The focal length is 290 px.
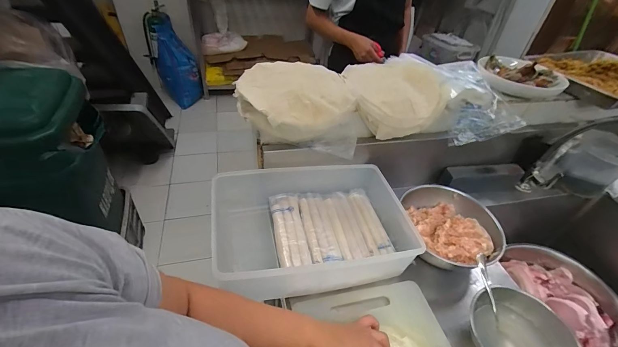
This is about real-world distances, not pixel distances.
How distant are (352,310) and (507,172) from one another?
1.966 feet

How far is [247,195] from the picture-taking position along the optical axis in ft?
2.23

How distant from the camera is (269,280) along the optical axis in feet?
1.56

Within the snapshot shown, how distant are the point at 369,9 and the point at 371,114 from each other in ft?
2.94

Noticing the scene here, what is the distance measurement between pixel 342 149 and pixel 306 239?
0.22 meters

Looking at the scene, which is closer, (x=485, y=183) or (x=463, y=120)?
(x=463, y=120)

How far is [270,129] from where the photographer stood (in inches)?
23.84

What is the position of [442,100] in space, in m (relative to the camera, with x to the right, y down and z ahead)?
(0.305, -0.168, 0.666)

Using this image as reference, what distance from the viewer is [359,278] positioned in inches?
21.82

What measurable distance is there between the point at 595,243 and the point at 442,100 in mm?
756

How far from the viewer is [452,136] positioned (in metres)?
0.70

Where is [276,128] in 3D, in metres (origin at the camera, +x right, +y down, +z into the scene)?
(-0.065, -0.091, 0.592)

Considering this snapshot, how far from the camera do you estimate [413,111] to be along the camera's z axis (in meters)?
0.66

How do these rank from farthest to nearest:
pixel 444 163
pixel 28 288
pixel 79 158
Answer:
pixel 79 158
pixel 444 163
pixel 28 288

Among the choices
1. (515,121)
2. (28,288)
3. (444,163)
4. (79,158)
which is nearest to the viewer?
(28,288)

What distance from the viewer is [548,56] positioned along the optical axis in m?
0.97

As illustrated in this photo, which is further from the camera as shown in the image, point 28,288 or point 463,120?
point 463,120

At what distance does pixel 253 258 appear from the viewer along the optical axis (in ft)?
1.96

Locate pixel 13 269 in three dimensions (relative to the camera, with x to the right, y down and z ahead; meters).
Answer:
(-0.170, 0.055, 0.167)

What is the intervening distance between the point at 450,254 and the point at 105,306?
1.979 feet

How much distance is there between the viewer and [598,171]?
2.693ft

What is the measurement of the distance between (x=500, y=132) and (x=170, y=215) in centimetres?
178.5
